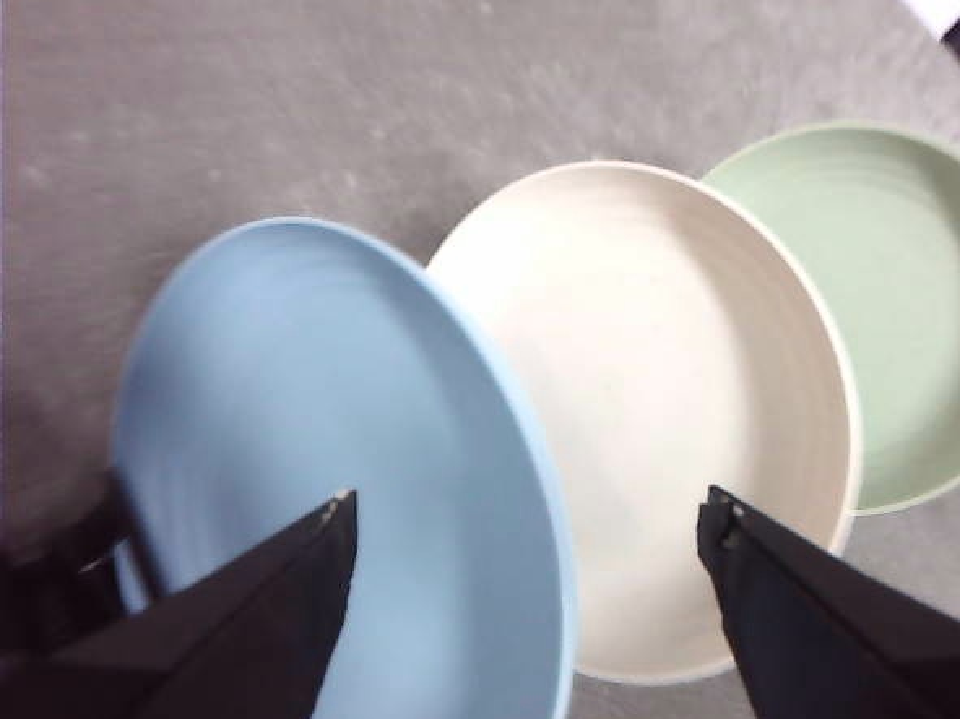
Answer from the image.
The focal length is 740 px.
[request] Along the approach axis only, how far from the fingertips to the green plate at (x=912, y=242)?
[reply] 264 millimeters
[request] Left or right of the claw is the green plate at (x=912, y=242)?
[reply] right
